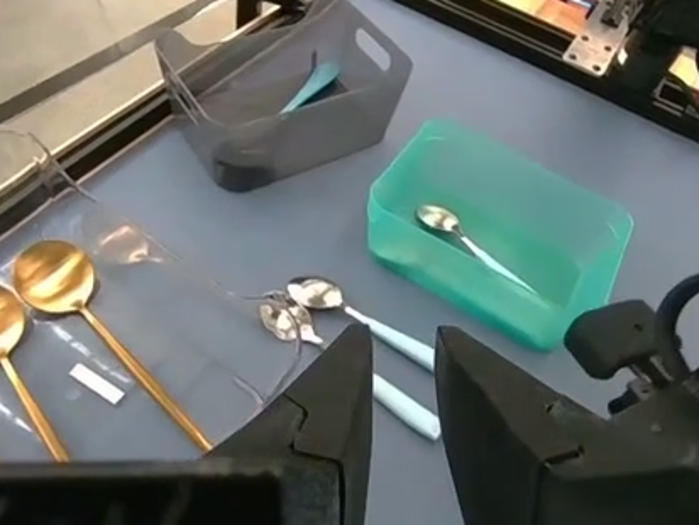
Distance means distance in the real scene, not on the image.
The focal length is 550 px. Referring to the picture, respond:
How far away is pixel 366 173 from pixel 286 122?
106mm

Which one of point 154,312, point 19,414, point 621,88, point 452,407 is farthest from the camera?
point 621,88

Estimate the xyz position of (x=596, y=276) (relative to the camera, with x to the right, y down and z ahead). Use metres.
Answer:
(0.194, 0.011, 0.426)

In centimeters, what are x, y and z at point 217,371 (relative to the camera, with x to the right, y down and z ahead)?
(-9.0, 7.4, 37.6)

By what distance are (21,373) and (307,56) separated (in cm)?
39.2

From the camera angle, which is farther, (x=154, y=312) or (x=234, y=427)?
(x=154, y=312)

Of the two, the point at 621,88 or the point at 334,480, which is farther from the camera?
the point at 621,88

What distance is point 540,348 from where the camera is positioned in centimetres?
41.7

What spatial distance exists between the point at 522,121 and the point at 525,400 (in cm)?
56.9

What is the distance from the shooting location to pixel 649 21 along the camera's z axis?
0.56m

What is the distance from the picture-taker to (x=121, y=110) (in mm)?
486

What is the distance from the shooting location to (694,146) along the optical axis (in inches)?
23.93

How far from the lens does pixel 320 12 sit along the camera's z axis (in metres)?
0.54

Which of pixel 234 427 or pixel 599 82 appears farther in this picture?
pixel 599 82

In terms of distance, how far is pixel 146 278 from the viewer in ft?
1.34

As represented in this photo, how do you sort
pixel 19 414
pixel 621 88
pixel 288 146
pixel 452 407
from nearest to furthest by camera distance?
pixel 452 407, pixel 19 414, pixel 288 146, pixel 621 88

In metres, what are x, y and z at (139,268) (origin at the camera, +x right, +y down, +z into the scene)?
(-0.158, 0.004, 0.414)

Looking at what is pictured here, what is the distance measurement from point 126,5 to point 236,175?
1975 millimetres

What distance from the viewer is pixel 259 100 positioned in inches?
20.93

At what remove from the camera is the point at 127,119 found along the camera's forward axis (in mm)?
481

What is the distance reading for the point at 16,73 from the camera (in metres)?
1.75

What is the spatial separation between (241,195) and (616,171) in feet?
1.26

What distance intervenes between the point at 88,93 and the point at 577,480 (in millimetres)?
1955
